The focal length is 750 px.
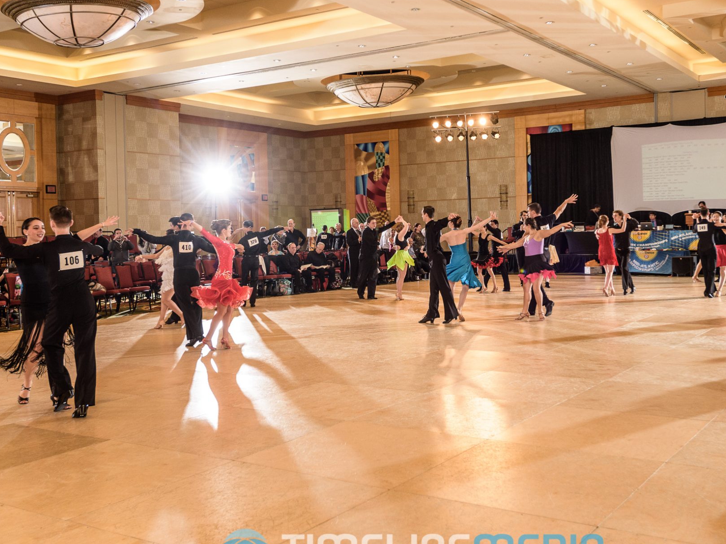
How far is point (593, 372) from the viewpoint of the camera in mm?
6611

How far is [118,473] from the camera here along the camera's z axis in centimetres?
447

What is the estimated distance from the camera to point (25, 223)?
6.20 meters

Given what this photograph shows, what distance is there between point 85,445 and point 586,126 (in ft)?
57.0

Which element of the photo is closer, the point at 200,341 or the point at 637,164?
the point at 200,341

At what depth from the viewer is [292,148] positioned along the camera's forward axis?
24.4m

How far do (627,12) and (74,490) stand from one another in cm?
1186

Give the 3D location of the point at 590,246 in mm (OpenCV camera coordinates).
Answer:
(5653, -629, 18367)

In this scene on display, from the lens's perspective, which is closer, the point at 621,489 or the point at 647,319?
the point at 621,489

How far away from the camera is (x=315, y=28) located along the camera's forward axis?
13142mm

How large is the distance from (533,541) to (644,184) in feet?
56.1

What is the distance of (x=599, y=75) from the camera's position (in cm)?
1607

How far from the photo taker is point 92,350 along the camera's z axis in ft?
19.8

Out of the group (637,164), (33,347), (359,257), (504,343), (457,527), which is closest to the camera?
(457,527)

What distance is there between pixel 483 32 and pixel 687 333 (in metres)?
6.28

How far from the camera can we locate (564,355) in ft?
24.5

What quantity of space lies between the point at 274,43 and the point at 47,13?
3973mm

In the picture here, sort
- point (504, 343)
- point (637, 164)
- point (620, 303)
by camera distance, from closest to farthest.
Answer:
point (504, 343) < point (620, 303) < point (637, 164)

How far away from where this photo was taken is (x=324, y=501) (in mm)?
3826

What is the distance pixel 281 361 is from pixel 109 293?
5.50 m

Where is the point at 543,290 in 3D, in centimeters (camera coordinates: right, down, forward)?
(262, 27, 1078)

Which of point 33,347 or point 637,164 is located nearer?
point 33,347

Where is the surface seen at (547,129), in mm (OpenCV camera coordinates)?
(5116, -3957, 20356)
